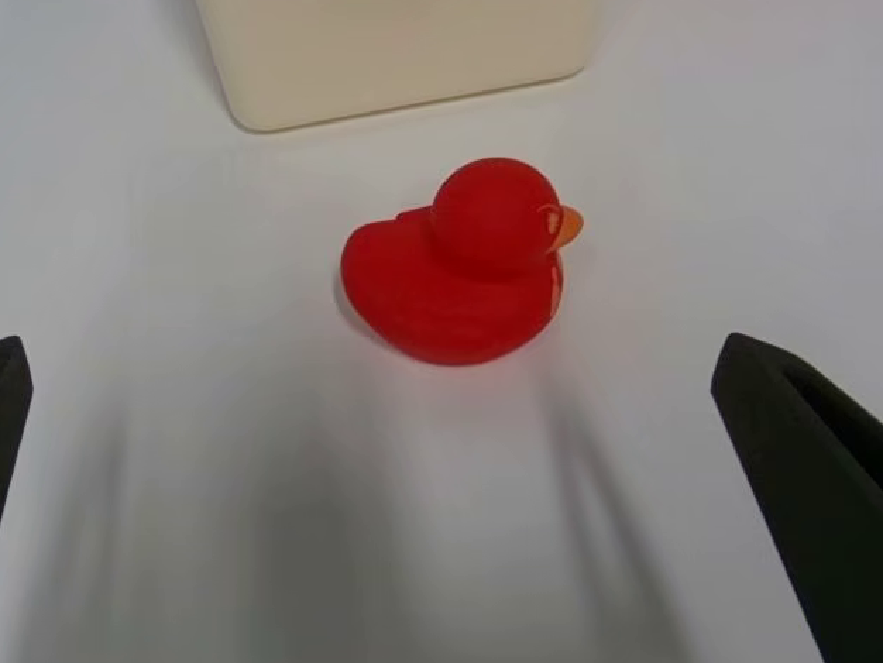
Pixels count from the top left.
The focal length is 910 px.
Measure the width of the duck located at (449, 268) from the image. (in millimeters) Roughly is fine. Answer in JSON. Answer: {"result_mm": 53}
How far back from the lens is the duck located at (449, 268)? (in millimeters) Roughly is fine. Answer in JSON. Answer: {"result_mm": 209}
